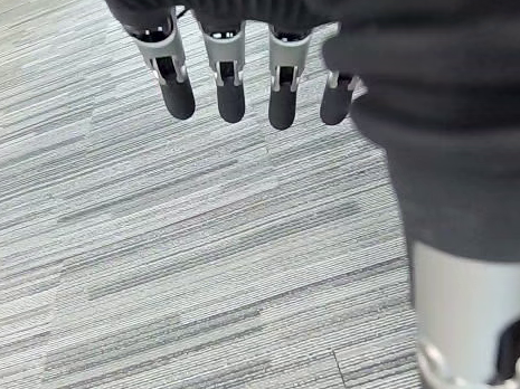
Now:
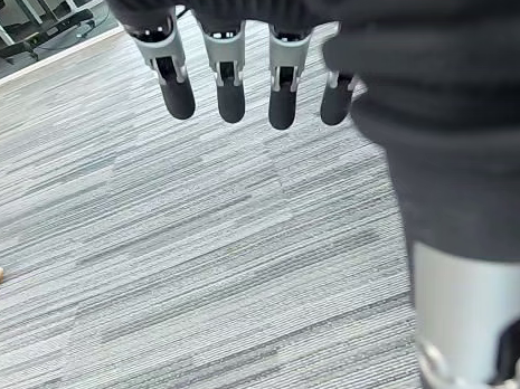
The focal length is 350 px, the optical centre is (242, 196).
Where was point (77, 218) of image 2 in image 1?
[55, 173]
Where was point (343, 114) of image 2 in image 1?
on the gripper
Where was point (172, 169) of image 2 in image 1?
[155, 126]
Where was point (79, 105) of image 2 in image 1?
[50, 46]
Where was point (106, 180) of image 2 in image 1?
[84, 134]
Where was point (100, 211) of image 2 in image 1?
[79, 167]
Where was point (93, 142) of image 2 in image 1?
[67, 90]
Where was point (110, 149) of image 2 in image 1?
[86, 99]
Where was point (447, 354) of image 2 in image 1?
on the gripper
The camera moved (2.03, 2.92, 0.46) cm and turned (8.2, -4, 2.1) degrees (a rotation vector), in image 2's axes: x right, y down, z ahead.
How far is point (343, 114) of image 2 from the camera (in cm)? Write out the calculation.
Same point in image 1: it moves with the camera, so can't triangulate
Depth ≈ 17.6 cm
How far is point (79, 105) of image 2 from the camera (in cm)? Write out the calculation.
Same point in image 1: (50, 46)
Lens distortion: small
Without the rotation = (50, 46) rotated by (-8.2, 4, -2.1) degrees = (85, 112)
Disparity in y = 112 − 105 = 7 px, too small to triangulate
Depth ≈ 138.9 cm
